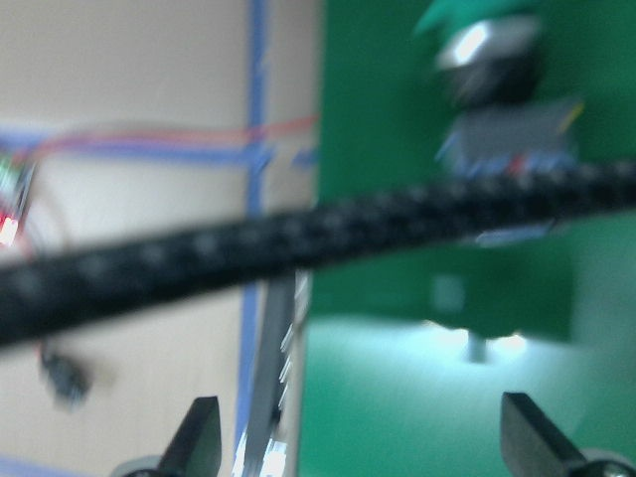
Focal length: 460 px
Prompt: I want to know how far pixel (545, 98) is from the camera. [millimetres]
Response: 157 mm

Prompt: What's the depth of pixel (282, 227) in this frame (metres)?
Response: 0.137 m

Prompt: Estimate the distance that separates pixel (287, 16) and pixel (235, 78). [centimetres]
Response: 4.2 cm

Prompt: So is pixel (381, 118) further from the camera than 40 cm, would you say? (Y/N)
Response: N

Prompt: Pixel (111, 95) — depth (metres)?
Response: 0.264 m

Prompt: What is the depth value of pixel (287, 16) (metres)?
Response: 0.238 m

